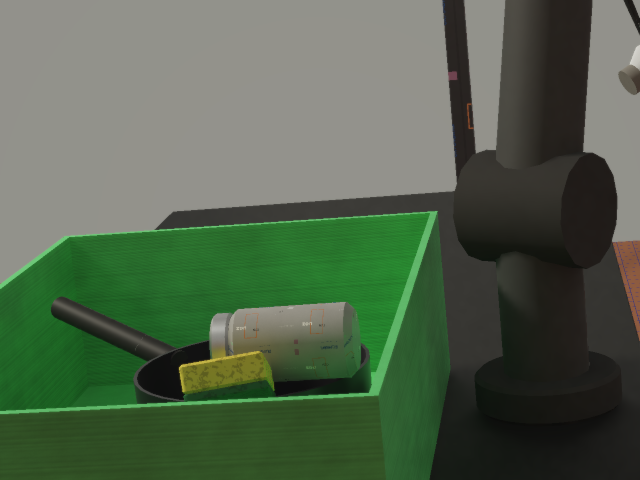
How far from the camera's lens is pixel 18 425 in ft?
3.553

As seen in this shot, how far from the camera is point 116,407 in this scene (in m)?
1.072

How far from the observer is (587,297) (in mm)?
1892

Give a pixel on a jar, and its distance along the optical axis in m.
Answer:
(293, 339), 1.238 m

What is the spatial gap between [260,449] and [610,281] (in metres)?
0.983

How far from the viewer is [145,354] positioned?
4.623 feet

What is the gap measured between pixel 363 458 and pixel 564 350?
1.531 ft

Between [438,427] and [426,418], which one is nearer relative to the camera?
[426,418]

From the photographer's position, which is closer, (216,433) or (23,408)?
(216,433)

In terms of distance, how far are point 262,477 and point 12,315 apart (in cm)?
50.2

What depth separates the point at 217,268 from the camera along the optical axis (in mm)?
1661

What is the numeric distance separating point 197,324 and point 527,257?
39.9 centimetres

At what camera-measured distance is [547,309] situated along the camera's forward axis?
1.463 m

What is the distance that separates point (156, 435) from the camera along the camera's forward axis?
1.070 m

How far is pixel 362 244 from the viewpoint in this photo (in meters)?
1.633

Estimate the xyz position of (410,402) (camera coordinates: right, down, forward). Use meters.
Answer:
(0.071, 0.128, 1.239)

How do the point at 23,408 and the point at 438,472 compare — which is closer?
the point at 438,472

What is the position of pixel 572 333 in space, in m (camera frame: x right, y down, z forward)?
(0.237, 0.088, 1.474)
